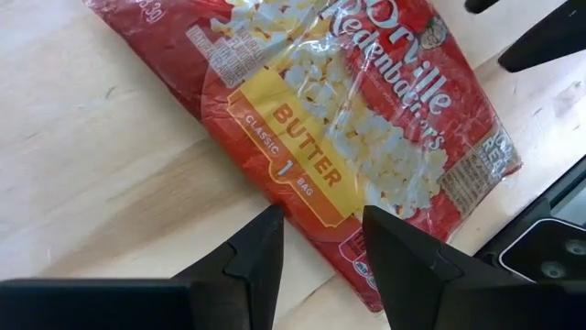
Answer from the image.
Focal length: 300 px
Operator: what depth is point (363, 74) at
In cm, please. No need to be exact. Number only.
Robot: 11
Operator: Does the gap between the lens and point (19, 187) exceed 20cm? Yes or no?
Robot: No
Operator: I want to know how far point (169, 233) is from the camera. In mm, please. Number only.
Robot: 115
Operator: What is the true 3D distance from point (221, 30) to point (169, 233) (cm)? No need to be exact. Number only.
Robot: 8
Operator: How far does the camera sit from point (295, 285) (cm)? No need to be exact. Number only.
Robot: 14
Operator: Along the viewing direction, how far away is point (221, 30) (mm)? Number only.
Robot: 97
